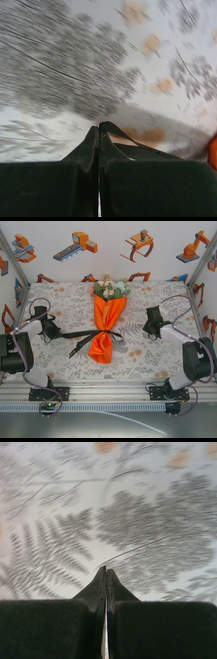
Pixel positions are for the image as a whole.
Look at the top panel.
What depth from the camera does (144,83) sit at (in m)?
0.15

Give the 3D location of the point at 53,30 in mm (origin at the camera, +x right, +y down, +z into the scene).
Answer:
(-32, -46, 101)

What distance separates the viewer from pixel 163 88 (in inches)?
6.68

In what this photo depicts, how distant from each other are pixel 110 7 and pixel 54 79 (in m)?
0.06

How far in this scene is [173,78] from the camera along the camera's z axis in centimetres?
16.7

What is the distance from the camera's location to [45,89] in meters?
0.12

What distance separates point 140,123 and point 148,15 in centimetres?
10.3

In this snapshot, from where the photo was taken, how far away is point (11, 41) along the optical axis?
95mm

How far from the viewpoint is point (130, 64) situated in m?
0.14

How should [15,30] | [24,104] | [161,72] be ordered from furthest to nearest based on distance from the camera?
1. [161,72]
2. [24,104]
3. [15,30]

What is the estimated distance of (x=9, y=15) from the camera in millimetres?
88

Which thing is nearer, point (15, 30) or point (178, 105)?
point (15, 30)

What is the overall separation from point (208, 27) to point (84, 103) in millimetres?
118

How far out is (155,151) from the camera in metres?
0.23

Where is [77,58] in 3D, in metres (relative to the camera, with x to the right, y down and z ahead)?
(-0.021, -0.033, 0.117)

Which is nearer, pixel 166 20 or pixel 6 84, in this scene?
pixel 6 84

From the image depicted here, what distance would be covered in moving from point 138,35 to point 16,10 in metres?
0.08
